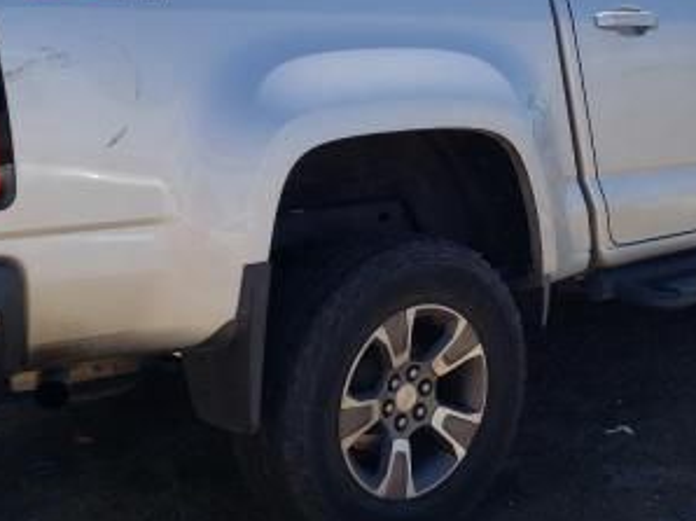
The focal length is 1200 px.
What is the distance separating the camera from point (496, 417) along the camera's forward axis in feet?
11.5

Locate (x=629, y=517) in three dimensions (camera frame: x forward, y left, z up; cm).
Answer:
(358, -84, -77)

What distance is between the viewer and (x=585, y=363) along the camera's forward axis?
495 centimetres

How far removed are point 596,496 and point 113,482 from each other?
1555mm

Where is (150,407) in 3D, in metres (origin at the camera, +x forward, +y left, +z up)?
(4.58, 0.74, -0.55)

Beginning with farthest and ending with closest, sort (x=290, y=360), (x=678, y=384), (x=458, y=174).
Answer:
(x=678, y=384) → (x=458, y=174) → (x=290, y=360)

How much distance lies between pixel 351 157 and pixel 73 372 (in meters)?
1.05

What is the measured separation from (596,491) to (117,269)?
70.4 inches

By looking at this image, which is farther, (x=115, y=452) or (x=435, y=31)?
(x=115, y=452)

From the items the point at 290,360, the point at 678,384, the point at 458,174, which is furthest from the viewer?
the point at 678,384

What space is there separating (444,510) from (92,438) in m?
1.50

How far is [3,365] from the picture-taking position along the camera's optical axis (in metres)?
2.68

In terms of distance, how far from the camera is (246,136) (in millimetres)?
2848

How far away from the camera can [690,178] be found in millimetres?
4047

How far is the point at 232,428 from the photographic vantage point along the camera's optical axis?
10.1 ft

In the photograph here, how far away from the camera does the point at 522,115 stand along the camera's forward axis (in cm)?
346

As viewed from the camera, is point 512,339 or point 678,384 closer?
point 512,339

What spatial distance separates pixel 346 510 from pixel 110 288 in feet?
3.02

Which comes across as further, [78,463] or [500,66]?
[78,463]

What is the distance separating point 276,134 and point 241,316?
0.45 meters

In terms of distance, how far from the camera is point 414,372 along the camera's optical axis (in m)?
3.35

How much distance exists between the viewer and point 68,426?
4456mm

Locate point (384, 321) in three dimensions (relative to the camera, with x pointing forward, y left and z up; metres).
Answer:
(3.21, -0.10, -0.16)
